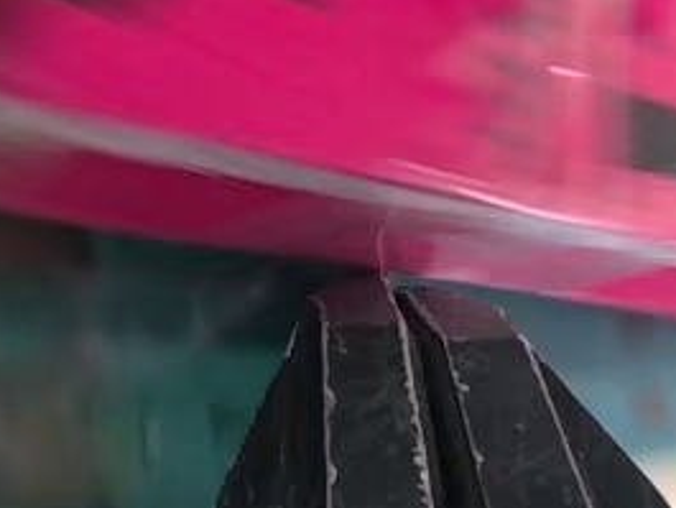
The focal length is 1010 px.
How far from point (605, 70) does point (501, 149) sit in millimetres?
17

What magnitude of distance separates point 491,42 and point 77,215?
0.125 ft

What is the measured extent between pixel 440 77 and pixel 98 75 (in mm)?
29

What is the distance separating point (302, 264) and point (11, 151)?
0.108ft

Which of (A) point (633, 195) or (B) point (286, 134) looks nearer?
(B) point (286, 134)

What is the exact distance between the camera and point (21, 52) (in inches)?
2.56

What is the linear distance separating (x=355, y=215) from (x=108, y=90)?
1.02 inches

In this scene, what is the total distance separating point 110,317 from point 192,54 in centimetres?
3.0

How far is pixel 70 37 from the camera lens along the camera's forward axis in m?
0.066

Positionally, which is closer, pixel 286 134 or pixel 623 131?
pixel 286 134

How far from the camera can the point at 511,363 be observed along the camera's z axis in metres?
0.078

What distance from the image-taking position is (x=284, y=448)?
70 mm

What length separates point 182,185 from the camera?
0.078m

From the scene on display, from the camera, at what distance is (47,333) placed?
0.290 ft

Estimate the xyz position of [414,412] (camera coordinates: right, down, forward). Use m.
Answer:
(0.005, 0.011, 0.072)

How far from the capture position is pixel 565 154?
89 millimetres

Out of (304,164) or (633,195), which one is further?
(633,195)

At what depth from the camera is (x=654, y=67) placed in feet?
0.321

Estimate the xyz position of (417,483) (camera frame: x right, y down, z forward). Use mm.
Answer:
(5, 15, 65)

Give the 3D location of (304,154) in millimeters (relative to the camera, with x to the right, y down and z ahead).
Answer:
(-2, -7, 73)

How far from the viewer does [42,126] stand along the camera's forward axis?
0.068 m
